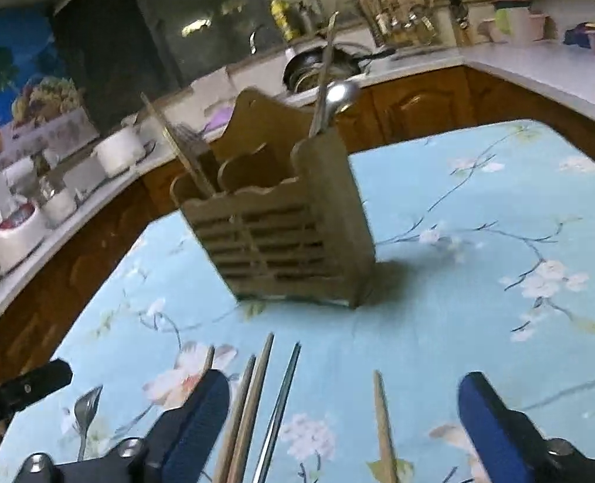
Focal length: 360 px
Camera distance of the surface at <248, 349>? Answer in cm. No need to be exact. -> 30
The metal spoon at <343, 94> closer than 50 centimetres to the lens? (Y/N) -> Y
Tell me the distance from the camera to the metal chopstick at <274, 433>. Answer in cm. No need to be exact. -> 21
Between the slatted wooden utensil holder at <274, 228> and the single wooden chopstick at <391, 473>, what's closest to the camera? -> single wooden chopstick
